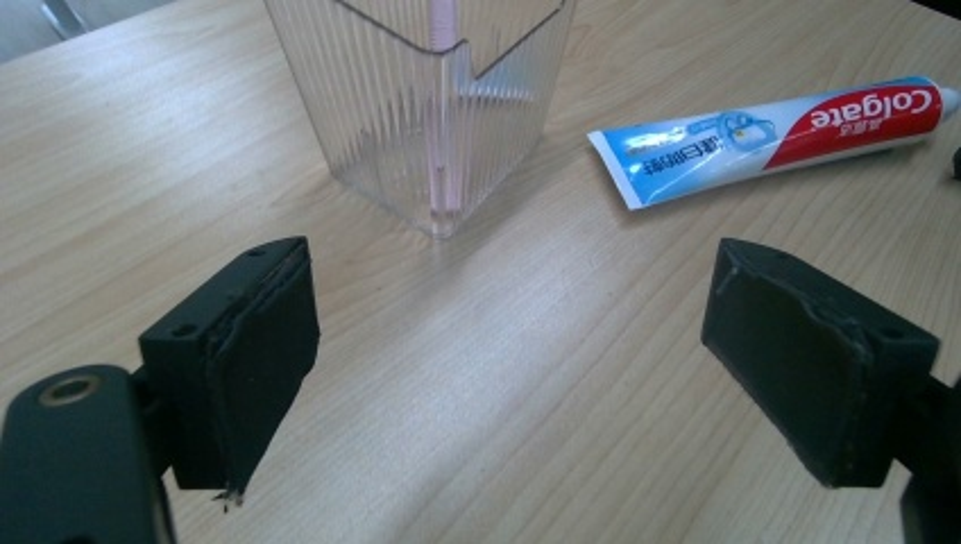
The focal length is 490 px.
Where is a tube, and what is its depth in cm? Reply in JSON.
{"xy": [769, 139], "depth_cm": 25.6}
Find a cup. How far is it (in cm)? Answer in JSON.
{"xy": [420, 103], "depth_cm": 17.2}
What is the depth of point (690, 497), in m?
0.187
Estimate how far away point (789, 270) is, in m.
0.080
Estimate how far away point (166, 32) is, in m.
0.327
